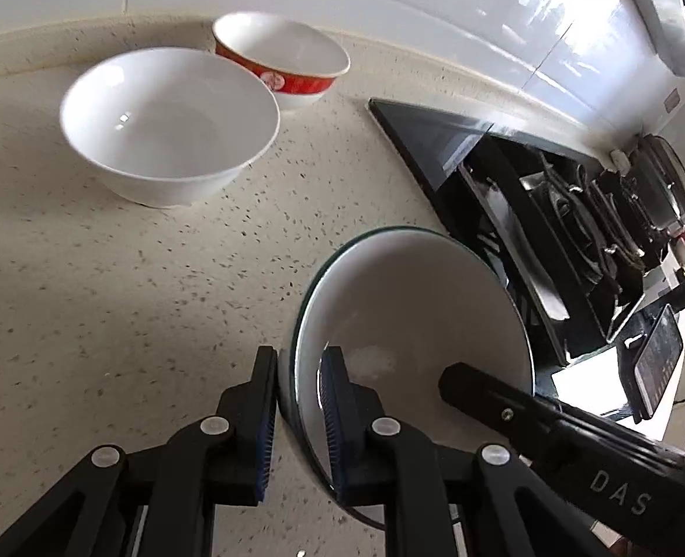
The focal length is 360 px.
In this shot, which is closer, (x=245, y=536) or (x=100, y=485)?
(x=100, y=485)

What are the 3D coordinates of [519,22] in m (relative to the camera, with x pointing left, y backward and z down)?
(-0.248, -0.341, -0.325)

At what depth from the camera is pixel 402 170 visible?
0.292 metres

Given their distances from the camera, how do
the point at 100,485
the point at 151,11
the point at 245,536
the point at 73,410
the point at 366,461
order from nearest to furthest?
the point at 100,485
the point at 366,461
the point at 73,410
the point at 245,536
the point at 151,11

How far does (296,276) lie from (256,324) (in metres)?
0.038

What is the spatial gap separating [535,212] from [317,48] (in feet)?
0.758

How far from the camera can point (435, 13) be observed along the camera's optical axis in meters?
0.303

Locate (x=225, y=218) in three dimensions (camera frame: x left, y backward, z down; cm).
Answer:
(6.7, -19.7, -3.4)

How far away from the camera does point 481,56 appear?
1.245 ft

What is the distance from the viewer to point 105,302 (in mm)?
146

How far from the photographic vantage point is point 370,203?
0.839 feet

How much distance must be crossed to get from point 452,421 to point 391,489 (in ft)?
0.329

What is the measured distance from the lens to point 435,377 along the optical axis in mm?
169

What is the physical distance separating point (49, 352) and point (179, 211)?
106 mm

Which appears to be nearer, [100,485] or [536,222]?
[100,485]

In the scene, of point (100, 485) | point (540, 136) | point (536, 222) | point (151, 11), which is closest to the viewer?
point (100, 485)

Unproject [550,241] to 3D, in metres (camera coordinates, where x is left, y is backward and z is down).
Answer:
(-0.183, -0.277, -0.029)

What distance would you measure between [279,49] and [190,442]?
0.945 feet

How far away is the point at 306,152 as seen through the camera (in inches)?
9.89

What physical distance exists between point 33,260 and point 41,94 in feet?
0.493

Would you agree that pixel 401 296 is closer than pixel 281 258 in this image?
Yes

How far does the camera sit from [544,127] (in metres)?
0.544

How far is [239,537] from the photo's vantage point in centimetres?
14.1
